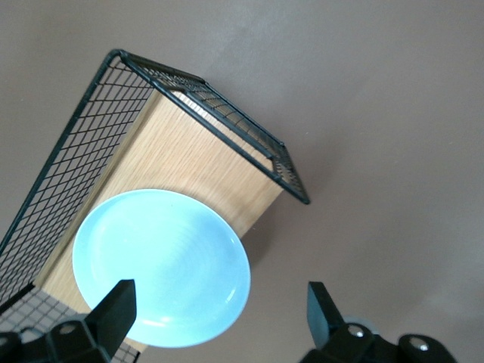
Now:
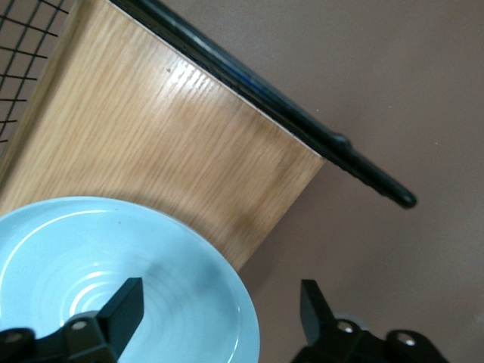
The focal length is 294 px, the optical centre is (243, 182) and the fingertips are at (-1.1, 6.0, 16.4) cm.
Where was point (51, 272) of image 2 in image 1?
[131, 232]
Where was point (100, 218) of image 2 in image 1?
[162, 202]
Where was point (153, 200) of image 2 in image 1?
[192, 193]
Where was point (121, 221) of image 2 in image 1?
[172, 205]
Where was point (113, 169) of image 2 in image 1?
[170, 174]
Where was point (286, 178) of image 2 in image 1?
[270, 185]
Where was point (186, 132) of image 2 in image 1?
[214, 155]
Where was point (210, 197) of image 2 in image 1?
[225, 193]
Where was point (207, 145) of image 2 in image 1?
[225, 164]
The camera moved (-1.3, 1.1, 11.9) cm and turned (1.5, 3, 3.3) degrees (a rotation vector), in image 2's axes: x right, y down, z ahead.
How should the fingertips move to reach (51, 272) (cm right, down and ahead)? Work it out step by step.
In image 1: (131, 232)
Lens distortion: small
With the camera's turn undone = (131, 232) rotated by (-1.5, -3, -3.3) degrees = (116, 248)
Shift in x = 116 - 51 = 65 px
Pixels from centre = 116 - 243 = -127 px
Depth = (focal length · move right - pixels from centre · move ahead) / shift = (294 · (-1.3) - (-127) · 11.9) / 65 = (-382.2 - (-1511.3)) / 65 = 1129.1 / 65 = 17.4 cm
Right of the camera ≈ -11.5 cm
Down from the camera ≈ 5.4 cm
Offset = (right, down, depth) - fingertips = (-11.5, 5.4, 17.4) - (-1.1, 6.0, 16.4) = (-10.4, -0.6, 1.0) cm
If I closed now, would that point be between the fingertips? no
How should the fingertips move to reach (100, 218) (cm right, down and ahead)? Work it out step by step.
In image 1: (162, 202)
Lens distortion: small
With the camera's turn undone = (162, 202) rotated by (-1.5, -3, -3.3) degrees = (147, 215)
Shift in x = 147 - 100 = 47 px
Pixels from centre = 147 - 243 = -96 px
Depth = (focal length · move right - pixels from centre · move ahead) / shift = (294 · (-1.3) - (-96) · 11.9) / 47 = (-382.2 - (-1142.4)) / 47 = 760.2 / 47 = 16.2 cm
Right of the camera = (x - centre x) · depth / focal length = (100 - 243) · 16.2 / 294 = -7.9 cm
Down from the camera = (y - centre y) · depth / focal length = (218 - 182) · 16.2 / 294 = 2.0 cm
Offset = (right, down, depth) - fingertips = (-7.9, 2.0, 16.2) - (-1.1, 6.0, 16.4) = (-6.8, -4.0, -0.2) cm
If I closed now, would that point be between the fingertips? no
